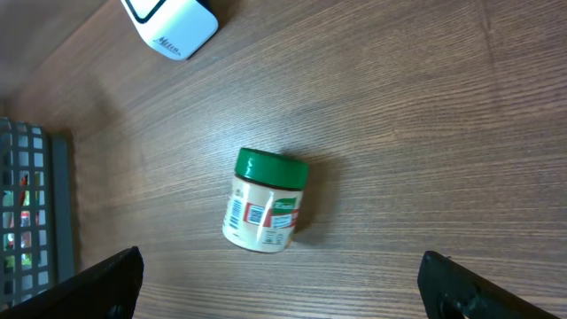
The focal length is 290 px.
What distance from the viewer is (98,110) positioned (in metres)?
0.527

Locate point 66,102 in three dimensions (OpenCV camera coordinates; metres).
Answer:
(-0.458, -0.120, 0.607)

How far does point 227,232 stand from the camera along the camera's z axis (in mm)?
256

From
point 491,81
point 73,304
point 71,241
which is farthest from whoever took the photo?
point 71,241

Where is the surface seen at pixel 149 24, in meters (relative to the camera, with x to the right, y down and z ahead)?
(-0.159, -0.163, 0.346)

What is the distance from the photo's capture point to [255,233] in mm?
242

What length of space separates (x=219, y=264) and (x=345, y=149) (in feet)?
0.676

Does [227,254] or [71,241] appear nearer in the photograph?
[227,254]

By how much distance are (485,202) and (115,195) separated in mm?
504

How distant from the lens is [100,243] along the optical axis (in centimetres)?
49.4

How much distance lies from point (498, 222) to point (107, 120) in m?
0.566

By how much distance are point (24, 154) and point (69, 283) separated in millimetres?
615

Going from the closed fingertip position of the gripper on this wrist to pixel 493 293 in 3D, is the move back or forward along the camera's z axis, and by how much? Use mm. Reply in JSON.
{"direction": "back", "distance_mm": 30}

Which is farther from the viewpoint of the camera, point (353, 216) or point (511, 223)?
point (353, 216)

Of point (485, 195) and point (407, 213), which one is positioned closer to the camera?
point (485, 195)

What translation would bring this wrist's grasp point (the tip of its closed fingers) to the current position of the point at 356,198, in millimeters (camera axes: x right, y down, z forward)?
(69, 1, 166)

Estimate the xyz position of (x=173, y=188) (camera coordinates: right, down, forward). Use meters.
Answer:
(-0.149, 0.041, 0.398)

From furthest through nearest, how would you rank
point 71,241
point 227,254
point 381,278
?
point 71,241 → point 227,254 → point 381,278

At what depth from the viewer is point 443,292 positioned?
0.265 ft

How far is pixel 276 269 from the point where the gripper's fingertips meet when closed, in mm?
222

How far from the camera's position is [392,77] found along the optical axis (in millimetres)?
251

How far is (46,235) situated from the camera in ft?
1.720

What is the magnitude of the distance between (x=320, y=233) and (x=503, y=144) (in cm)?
16.4

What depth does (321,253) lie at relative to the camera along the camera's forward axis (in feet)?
0.904

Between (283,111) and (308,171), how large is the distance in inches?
2.82

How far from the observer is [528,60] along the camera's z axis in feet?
0.660

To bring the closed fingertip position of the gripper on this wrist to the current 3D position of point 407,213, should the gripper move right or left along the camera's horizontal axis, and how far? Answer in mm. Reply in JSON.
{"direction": "right", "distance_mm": 105}
